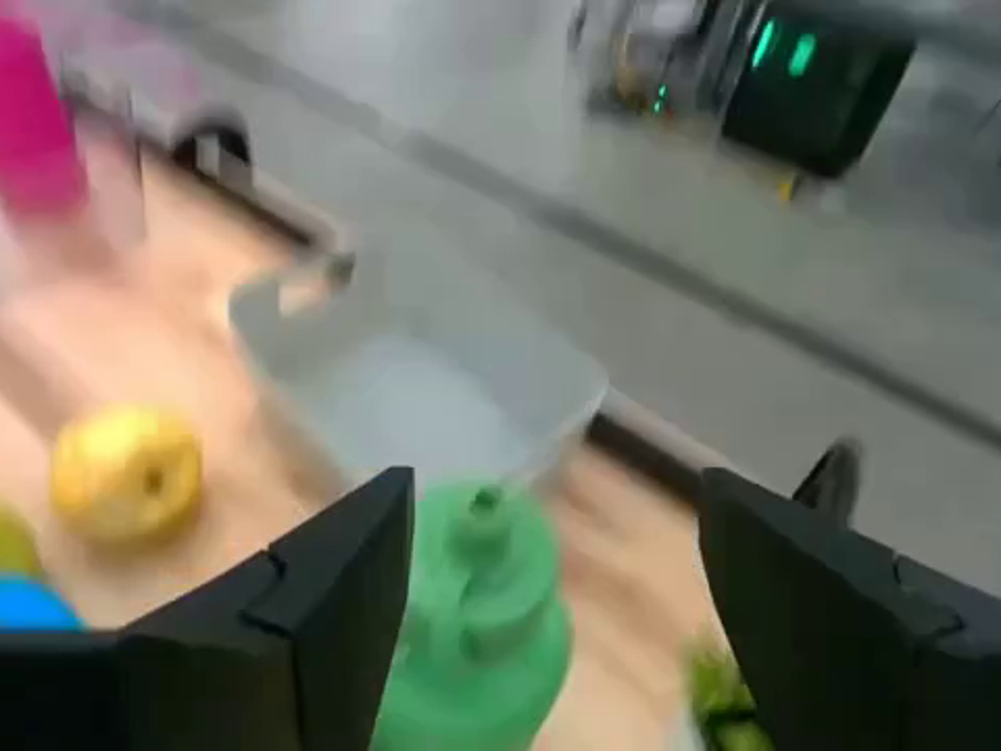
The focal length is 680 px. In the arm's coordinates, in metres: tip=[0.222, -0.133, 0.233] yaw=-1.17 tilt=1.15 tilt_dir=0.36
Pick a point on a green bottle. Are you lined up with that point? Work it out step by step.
Green bottle: pixel (476, 608)
Spot straight below the gripper: (497, 701)
Gap right in the image ≈ -0.007 m
Gap up in the image ≈ 0.016 m
Image right, in the arm's axes = (cos(yaw), sin(yaw)) = (cos(-1.17), sin(-1.17)) = (0.390, -0.921)
Image up, in the arm's axes = (-sin(yaw), cos(yaw)) = (0.921, 0.390)
Move = gap right · image right + gap up · image up = -0.007 · (0.390, -0.921) + 0.016 · (0.921, 0.390) = (0.012, 0.013) m
Goal = tip + move = (0.222, -0.133) + (0.012, 0.013) = (0.234, -0.120) m
Length of the move = √(0.012² + 0.013²) = 0.018 m
Lined up (within 0.02 m)? 0.018 < 0.02, so yes
